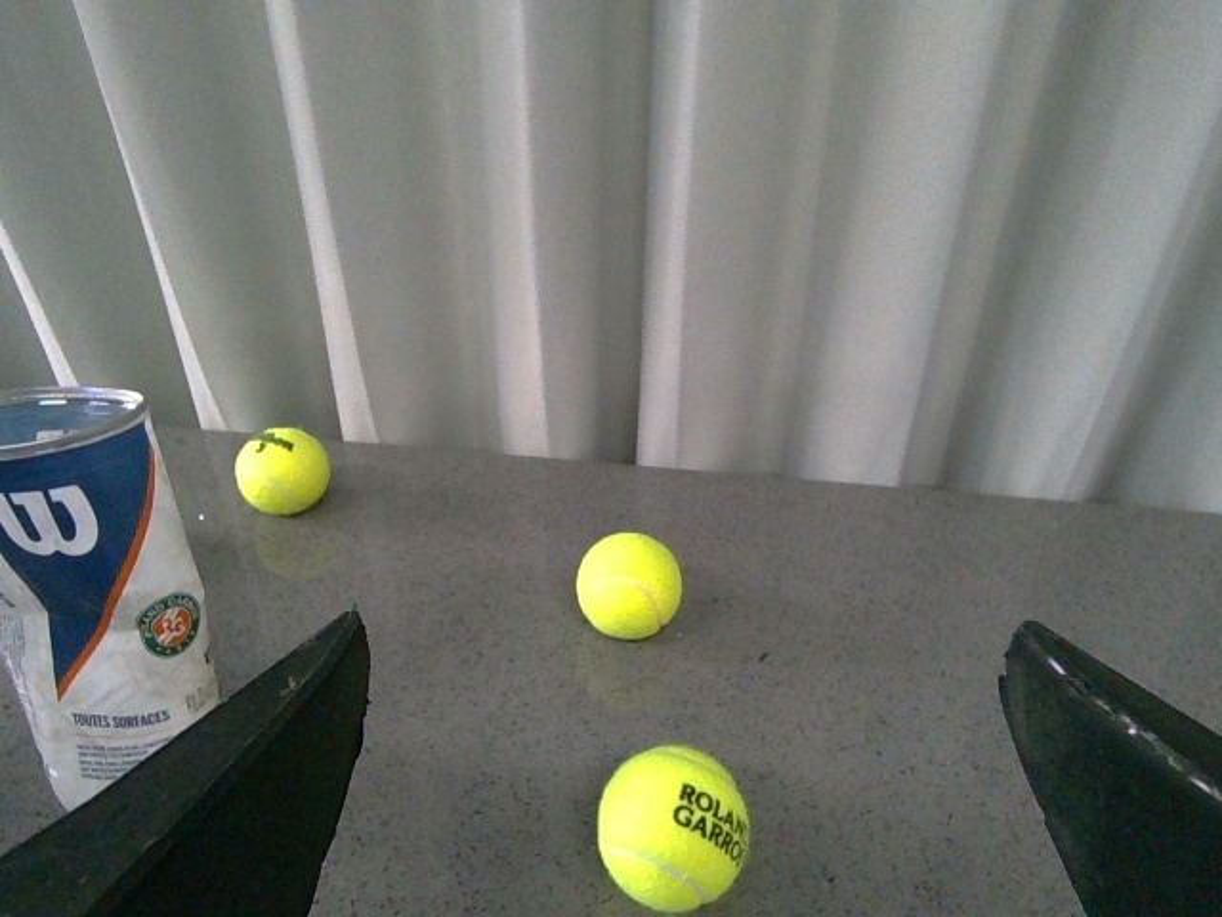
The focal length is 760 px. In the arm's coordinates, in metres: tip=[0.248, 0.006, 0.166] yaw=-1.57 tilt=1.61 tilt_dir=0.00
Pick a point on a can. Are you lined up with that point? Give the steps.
Can: at (96, 585)
Going straight down, the gripper lands: below the picture
Error right in the picture ≈ -0.208 m
Error up in the picture ≈ 0.157 m
Picture right, in the arm's axes = (cos(yaw), sin(yaw)) = (cos(-1.57), sin(-1.57)) = (0.001, -1.000)
Picture up, in the arm's axes = (-sin(yaw), cos(yaw)) = (1.000, 0.001)
Move = error right × picture right + error up × picture up = -0.208 × (0.001, -1.000) + 0.157 × (1.000, 0.001) = (0.157, 0.208) m
New position = tip + move = (0.248, 0.006) + (0.157, 0.208) = (0.405, 0.214) m
Distance to move = √(0.157² + 0.208²) = 0.261 m
Lined up (within 0.02 m)? 0.261 ≥ 0.02, so no
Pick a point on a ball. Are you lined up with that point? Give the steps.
Ball: at (674, 824)
Going straight down, the gripper lands: below the picture
Error right in the picture ≈ 0.014 m
Error up in the picture ≈ 0.124 m
Picture right, in the arm's axes = (cos(yaw), sin(yaw)) = (cos(-1.57), sin(-1.57)) = (0.001, -1.000)
Picture up, in the arm's axes = (-sin(yaw), cos(yaw)) = (1.000, 0.001)
Move = error right × picture right + error up × picture up = 0.014 × (0.001, -1.000) + 0.124 × (1.000, 0.001) = (0.124, -0.014) m
New position = tip + move = (0.248, 0.006) + (0.124, -0.014) = (0.372, -0.008) m
Distance to move = √(0.124² + (-0.014)²) = 0.125 m
Lined up (within 0.02 m)? 0.125 ≥ 0.02, so no
